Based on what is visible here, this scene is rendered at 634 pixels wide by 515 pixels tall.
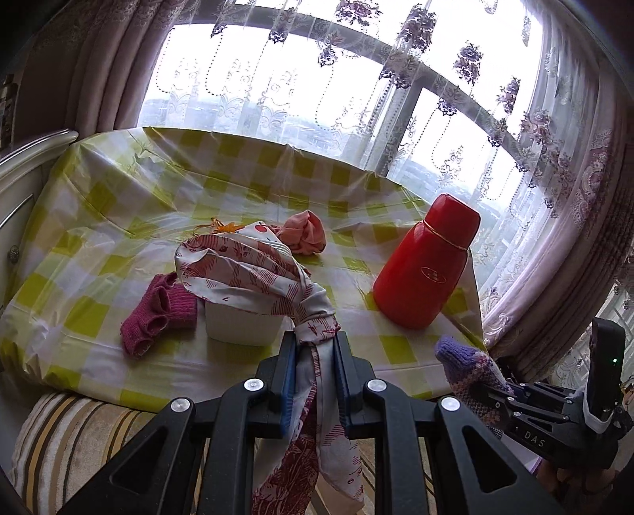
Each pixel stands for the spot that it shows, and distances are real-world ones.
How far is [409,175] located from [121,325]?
901mm

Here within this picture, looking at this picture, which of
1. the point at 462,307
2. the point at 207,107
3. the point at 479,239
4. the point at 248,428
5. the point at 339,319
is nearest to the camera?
the point at 248,428

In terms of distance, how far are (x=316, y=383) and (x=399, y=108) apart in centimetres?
77.5

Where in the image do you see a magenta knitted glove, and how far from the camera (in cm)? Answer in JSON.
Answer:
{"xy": [157, 313], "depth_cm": 22.8}

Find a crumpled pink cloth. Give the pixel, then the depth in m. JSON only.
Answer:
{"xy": [307, 231], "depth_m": 0.448}

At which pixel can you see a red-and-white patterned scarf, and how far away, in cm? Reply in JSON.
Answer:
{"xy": [254, 269], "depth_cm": 12.1}

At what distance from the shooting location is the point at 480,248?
910 millimetres

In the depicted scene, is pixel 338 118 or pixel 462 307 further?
pixel 338 118

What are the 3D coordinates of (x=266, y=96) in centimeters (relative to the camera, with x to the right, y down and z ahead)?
(-13.0, -49.8, 54.5)

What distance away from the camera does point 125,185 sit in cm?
34.2

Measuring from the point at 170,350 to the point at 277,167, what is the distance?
531 millimetres

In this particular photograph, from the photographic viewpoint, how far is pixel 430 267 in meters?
0.343

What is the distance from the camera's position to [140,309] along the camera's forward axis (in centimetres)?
23.6

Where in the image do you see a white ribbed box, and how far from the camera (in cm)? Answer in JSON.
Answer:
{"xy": [242, 323], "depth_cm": 24.9}

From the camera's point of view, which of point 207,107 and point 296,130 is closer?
point 207,107

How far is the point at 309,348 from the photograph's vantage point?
107 millimetres

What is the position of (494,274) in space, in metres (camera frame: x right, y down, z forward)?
(0.974, 0.003, 1.046)

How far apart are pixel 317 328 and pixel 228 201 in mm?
521

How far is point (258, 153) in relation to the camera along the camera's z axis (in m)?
0.585

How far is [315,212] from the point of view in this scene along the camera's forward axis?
2.100ft

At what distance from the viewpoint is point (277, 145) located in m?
0.599

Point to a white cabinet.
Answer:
(20,190)
